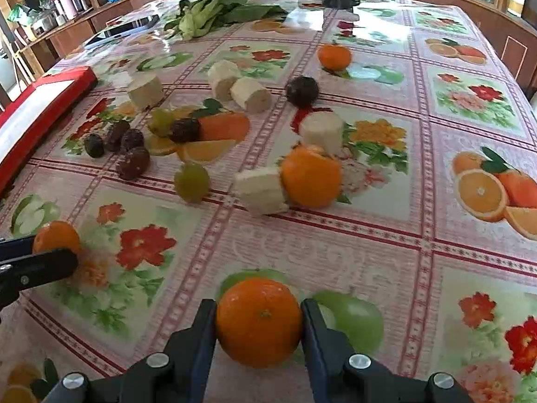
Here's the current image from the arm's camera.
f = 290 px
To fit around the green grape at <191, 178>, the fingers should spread 0.9 inches.
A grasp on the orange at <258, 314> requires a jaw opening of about 1.3 inches.
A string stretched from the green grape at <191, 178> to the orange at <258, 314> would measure 3.9 inches.
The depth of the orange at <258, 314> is 3.9 inches.
